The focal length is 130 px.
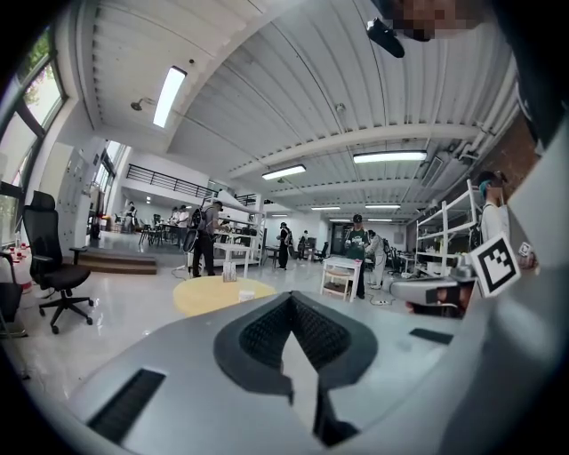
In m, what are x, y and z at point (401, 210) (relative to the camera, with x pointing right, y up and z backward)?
(4.644, 0.690, -4.456)

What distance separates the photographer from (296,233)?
557.9cm

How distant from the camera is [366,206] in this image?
447.7 cm

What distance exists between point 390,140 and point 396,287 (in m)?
3.034

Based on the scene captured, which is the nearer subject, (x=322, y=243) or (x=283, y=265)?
(x=283, y=265)

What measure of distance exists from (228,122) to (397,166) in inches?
144.43

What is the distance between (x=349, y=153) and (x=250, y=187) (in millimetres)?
3443

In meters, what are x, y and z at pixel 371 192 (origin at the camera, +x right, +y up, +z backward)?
(2.901, 1.198, -4.103)

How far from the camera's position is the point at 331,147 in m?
2.157

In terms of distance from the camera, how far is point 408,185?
110.36 inches

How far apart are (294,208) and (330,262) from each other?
145.81 inches

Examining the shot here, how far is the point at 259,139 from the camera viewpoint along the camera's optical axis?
2388mm

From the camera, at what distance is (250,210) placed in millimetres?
4356

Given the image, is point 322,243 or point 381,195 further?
point 322,243

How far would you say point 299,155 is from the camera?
2540mm

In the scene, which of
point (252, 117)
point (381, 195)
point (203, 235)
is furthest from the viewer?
point (381, 195)

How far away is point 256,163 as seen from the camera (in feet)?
10.477

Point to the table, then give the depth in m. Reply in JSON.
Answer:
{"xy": [209, 294], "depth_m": 0.622}
